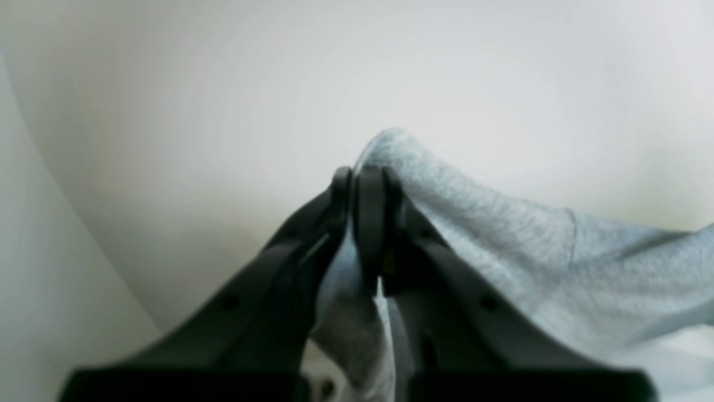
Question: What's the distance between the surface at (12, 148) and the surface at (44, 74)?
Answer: About 0.124 metres.

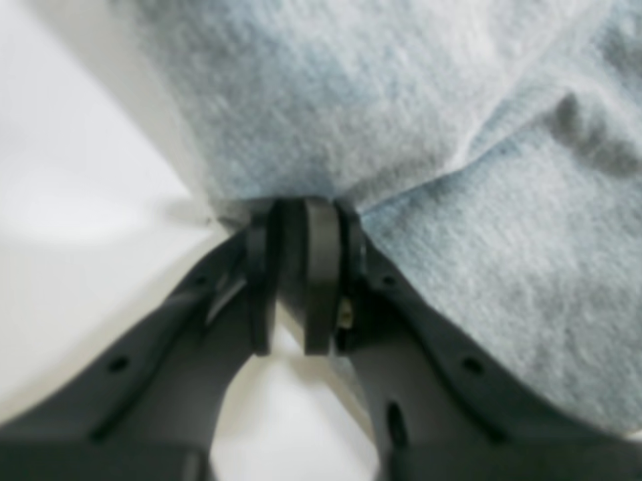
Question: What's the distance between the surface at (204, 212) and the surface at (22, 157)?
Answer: About 0.050 metres.

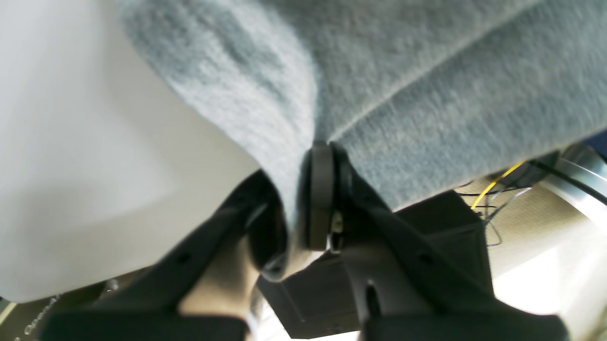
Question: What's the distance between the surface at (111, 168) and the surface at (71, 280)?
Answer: About 0.108 metres.

